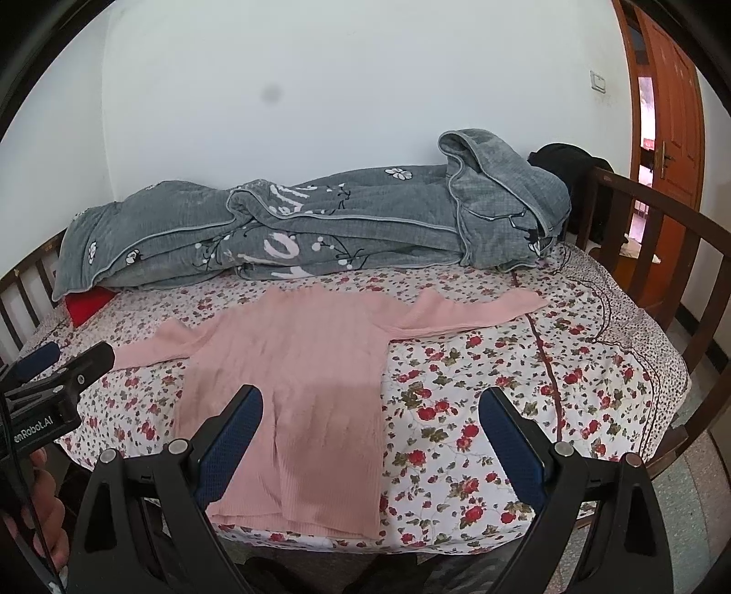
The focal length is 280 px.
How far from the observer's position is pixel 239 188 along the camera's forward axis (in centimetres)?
71.0

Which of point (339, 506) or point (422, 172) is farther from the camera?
point (422, 172)

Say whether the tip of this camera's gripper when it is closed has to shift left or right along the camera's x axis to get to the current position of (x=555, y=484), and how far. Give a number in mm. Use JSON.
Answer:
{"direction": "right", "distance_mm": 49}

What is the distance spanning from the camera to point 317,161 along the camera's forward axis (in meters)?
0.875

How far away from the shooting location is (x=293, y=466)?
0.294m

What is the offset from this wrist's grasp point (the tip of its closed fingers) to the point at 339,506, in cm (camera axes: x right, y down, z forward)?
(-3.7, 18.7, 13.7)

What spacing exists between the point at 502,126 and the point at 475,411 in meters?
0.994

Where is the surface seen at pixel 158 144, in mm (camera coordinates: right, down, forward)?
(-870, -686, 750)

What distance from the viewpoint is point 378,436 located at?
1.057 ft

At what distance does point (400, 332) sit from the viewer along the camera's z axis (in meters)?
0.470

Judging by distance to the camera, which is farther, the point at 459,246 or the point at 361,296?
the point at 459,246

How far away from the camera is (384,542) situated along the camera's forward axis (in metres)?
0.242

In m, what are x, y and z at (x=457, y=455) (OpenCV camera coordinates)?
(0.104, 0.174, 0.298)

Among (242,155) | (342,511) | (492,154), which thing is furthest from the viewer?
(242,155)

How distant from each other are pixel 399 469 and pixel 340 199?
0.678 metres

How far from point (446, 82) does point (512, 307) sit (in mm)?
812

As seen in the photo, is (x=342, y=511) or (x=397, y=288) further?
(x=397, y=288)

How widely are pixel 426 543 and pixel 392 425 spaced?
16.0cm

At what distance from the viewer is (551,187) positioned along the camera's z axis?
0.558 meters

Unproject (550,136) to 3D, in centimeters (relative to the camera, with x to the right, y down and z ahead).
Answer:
(71.0, -69.2, 78.6)

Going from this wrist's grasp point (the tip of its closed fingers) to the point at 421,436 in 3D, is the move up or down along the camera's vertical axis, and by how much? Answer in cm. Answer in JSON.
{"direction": "down", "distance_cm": 11.7}

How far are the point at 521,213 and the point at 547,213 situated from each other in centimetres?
8.4

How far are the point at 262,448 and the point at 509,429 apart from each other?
0.329 meters

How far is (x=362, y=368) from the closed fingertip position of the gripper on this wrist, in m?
0.292

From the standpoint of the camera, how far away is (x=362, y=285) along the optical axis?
25.94 inches

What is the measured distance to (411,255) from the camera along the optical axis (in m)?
0.709

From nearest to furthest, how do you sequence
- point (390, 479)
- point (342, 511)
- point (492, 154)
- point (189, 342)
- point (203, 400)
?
point (342, 511)
point (390, 479)
point (203, 400)
point (189, 342)
point (492, 154)
